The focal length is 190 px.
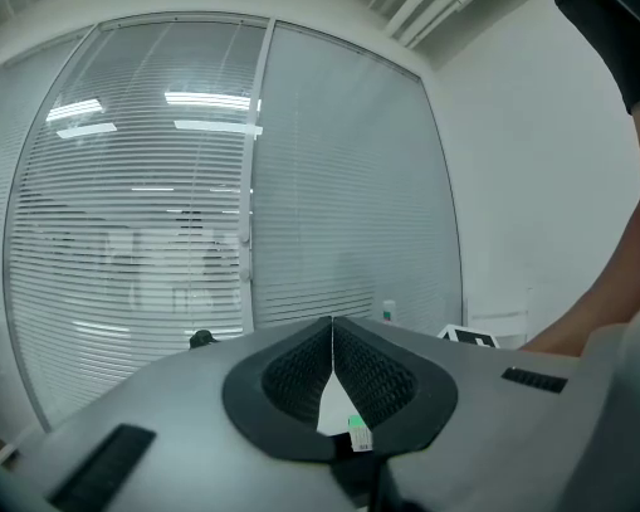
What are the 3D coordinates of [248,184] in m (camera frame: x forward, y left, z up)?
(0.553, 0.229, 0.221)

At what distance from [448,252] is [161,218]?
124.3cm

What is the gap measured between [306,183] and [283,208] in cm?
12.4

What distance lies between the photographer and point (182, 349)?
1.511 ft

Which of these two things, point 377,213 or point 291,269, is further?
point 377,213

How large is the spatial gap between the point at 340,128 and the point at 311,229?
0.452 meters

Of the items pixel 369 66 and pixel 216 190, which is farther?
pixel 369 66

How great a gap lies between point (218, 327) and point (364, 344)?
1.790 feet

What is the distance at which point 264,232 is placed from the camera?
57.0 centimetres

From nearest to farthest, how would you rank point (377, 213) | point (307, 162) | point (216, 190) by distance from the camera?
point (216, 190) → point (307, 162) → point (377, 213)

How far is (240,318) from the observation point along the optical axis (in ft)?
1.713

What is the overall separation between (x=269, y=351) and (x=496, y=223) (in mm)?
1178

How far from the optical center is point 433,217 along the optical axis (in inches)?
34.18

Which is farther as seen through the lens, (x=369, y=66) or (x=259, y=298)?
(x=369, y=66)

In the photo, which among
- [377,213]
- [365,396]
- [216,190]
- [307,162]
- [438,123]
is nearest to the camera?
[365,396]

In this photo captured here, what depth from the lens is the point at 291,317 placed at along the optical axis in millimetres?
582

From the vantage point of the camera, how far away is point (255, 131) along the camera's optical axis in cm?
56.1

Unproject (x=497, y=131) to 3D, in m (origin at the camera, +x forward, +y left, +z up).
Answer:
(0.658, -0.985, 0.663)

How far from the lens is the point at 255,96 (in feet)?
1.797

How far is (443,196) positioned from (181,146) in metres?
1.239

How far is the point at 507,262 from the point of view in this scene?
71.9 centimetres

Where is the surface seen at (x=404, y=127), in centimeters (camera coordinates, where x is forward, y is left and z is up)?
(82.9, -45.6, 69.1)

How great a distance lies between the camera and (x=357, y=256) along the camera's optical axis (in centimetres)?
68.8
